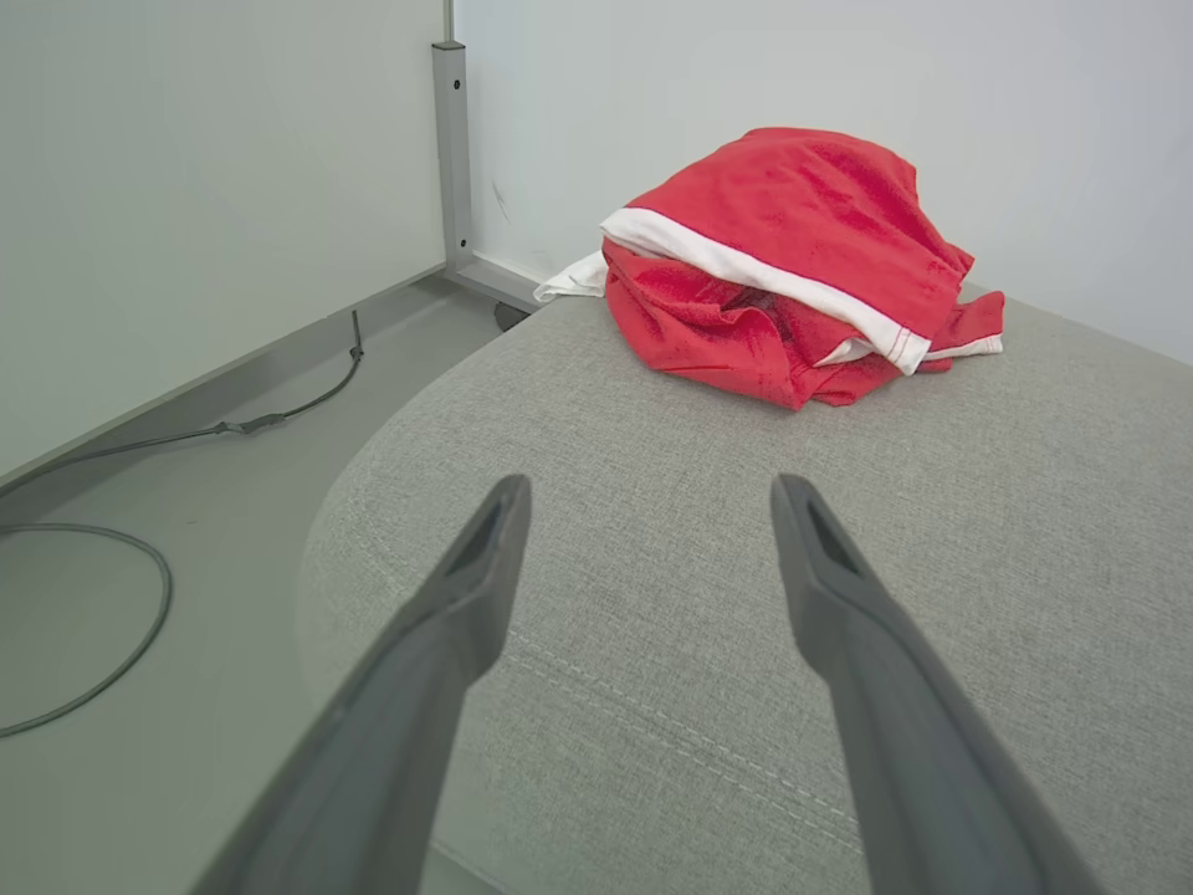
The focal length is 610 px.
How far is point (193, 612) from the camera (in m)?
0.553
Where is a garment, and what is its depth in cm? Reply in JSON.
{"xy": [786, 271], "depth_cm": 32.8}
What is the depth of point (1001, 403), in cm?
34.5
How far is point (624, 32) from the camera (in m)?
0.695
